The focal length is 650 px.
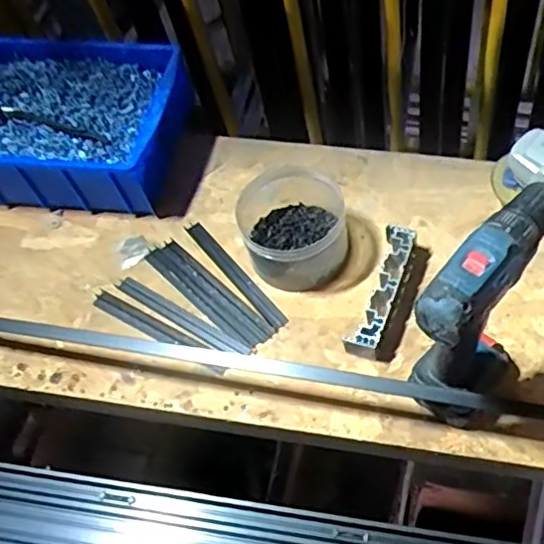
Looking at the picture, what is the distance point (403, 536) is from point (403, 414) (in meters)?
0.12

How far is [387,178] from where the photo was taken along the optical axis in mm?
804

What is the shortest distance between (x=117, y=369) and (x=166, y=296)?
3.84 inches

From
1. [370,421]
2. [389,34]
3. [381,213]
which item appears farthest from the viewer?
[389,34]

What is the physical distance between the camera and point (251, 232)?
0.76m

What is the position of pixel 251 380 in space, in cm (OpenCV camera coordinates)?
(-2.0, 11.3, 67.5)

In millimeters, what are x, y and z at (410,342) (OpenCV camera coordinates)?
(148, 75, 678)

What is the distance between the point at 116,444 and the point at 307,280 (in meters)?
0.63

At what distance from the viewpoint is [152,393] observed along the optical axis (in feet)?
2.27

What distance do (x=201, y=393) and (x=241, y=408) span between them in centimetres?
4.5

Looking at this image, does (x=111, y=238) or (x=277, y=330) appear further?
(x=111, y=238)

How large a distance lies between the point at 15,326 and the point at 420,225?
44.9 cm

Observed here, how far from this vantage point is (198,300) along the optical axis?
744 mm

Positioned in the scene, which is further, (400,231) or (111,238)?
(111,238)

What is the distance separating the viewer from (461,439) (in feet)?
1.98

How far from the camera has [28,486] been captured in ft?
2.11

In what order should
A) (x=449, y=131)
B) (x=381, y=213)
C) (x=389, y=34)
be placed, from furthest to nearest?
(x=449, y=131), (x=389, y=34), (x=381, y=213)

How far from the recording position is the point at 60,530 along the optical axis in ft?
2.02

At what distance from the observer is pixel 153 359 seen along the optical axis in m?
0.71

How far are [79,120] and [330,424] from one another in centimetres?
48.8

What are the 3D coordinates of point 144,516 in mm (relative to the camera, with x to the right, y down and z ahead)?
(-117, 229, 611)

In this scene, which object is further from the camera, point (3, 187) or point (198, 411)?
point (3, 187)

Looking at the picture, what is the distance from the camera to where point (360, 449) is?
63.7 centimetres
